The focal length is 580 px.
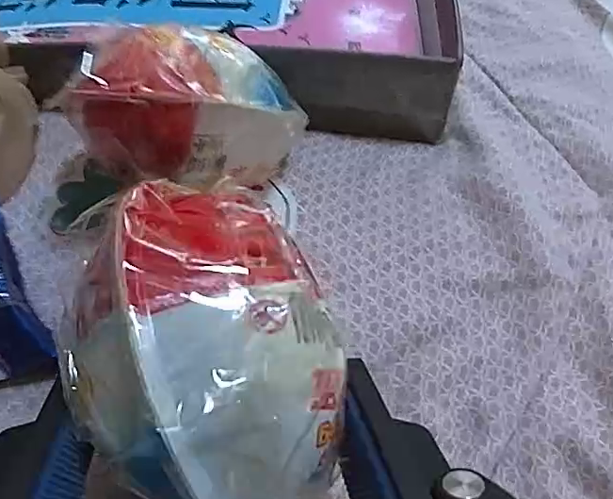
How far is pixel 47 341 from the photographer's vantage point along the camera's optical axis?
0.133m

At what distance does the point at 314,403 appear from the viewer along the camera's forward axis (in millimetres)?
89

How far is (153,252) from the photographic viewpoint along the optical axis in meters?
0.088

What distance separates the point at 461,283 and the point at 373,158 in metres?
0.056

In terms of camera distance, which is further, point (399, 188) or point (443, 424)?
point (399, 188)

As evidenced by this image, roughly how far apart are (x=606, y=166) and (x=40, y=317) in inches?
7.72

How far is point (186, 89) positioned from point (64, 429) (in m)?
0.089

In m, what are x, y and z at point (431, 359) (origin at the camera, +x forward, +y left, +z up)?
(0.149, -0.034, -0.029)

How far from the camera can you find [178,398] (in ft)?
0.263

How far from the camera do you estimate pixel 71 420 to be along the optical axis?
9.3cm

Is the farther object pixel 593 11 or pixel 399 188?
pixel 593 11

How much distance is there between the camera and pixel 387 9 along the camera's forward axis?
24.2 centimetres

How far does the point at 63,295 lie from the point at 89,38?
133 millimetres

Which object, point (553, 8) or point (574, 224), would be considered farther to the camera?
point (553, 8)

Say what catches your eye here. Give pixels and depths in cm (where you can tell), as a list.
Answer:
- bed (596, 226): 17.5 cm
- plastic-wrapped toy ball (212, 366): 8.3 cm
- box lid (443, 21)

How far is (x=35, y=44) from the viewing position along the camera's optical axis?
18.0 centimetres

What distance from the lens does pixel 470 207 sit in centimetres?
18.0

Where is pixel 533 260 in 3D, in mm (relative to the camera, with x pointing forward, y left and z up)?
(167, -70, -4)
